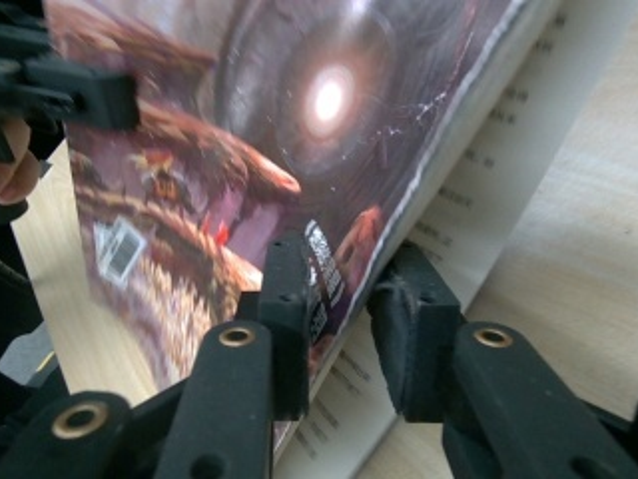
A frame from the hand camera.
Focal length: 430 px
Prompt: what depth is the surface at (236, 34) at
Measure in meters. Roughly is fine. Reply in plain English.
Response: The distance between the lens and the surface at (236, 34) is 0.14 m.

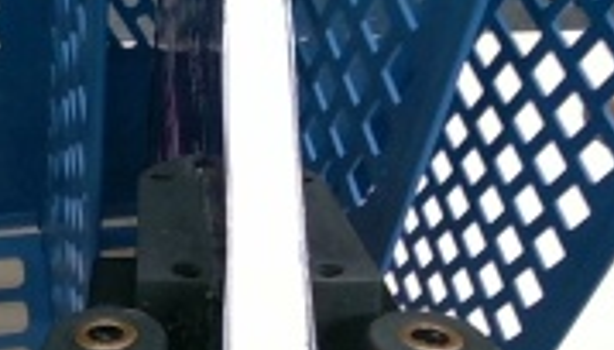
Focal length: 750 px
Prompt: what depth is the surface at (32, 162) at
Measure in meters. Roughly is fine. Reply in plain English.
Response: The distance between the lens and the surface at (32, 162) is 0.33 m.

